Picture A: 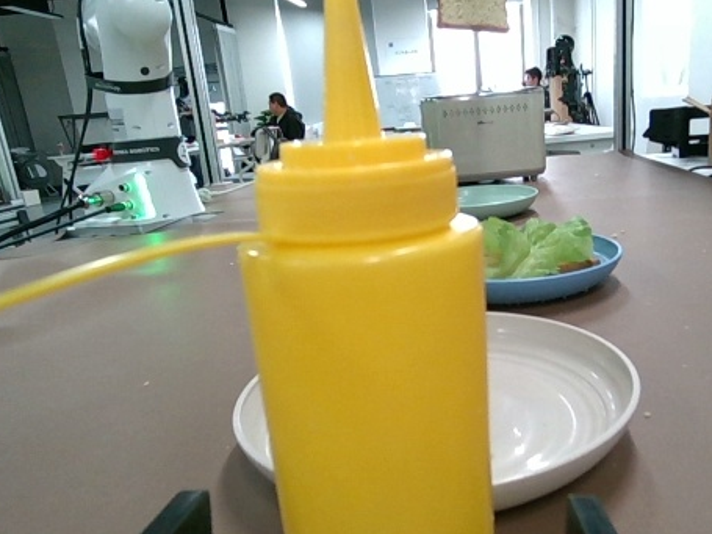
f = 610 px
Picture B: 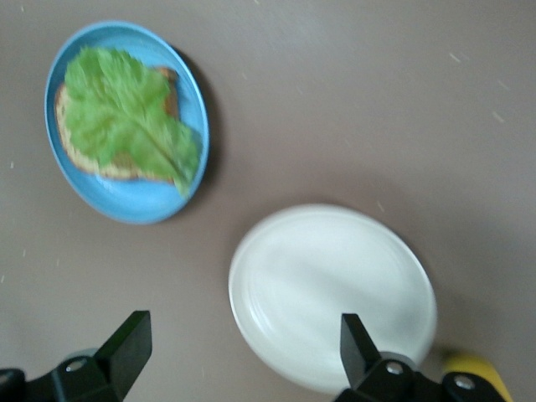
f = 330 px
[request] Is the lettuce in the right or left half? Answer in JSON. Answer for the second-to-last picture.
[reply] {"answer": "right"}
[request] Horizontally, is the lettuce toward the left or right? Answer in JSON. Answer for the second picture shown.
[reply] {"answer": "left"}
